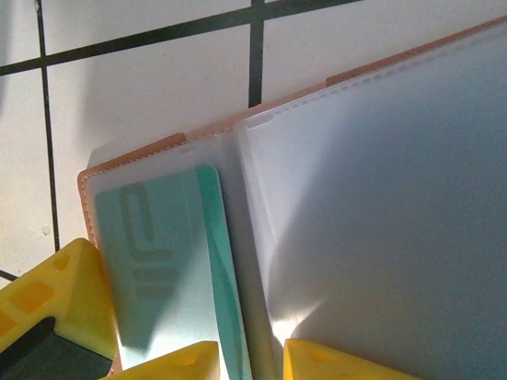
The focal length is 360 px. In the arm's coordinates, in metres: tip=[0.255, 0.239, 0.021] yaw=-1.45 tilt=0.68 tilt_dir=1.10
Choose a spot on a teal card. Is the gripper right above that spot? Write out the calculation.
Teal card: at (165, 267)
Where the gripper would land: (265, 347)
Gap right in the image ≈ -0.031 m
Gap up in the image ≈ 0.020 m
Image right, in the arm's axes = (cos(yaw), sin(yaw)) = (cos(-1.45), sin(-1.45)) = (0.121, -0.993)
Image up, in the arm's axes = (-sin(yaw), cos(yaw)) = (0.993, 0.121)
Move = gap right * image right + gap up * image up = -0.031 * (0.121, -0.993) + 0.020 * (0.993, 0.121) = (0.016, 0.033) m
Goal = tip + move = (0.255, 0.239) + (0.016, 0.033) = (0.271, 0.272) m
Length of the move = sqrt(0.016^2 + 0.033^2) = 0.037 m
Lined up (within 0.02 m)? 0.037 >= 0.02, so no
